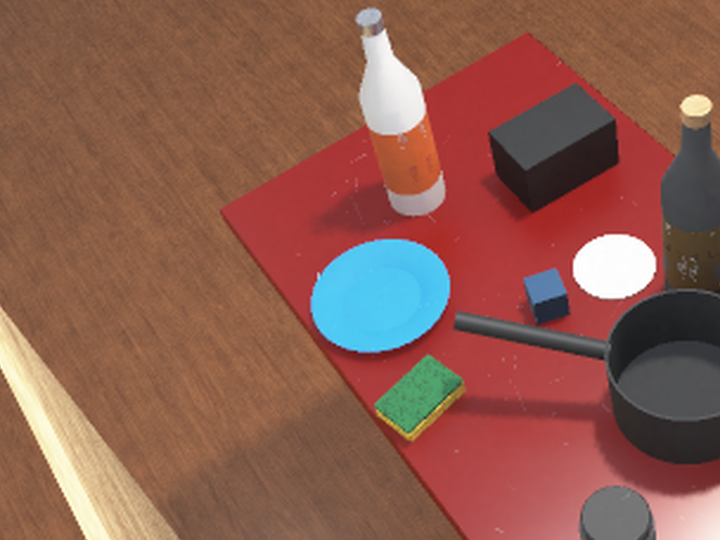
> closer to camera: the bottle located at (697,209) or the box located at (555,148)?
Going with the bottle.
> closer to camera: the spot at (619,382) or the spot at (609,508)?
Going with the spot at (609,508).
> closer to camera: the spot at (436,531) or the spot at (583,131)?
Going with the spot at (583,131).
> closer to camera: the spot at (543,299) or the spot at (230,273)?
Going with the spot at (543,299).
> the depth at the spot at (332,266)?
1.55 meters, roughly.
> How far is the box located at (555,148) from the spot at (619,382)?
It comes to 0.32 meters.
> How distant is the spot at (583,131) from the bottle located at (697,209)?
Straight line: 0.29 meters.
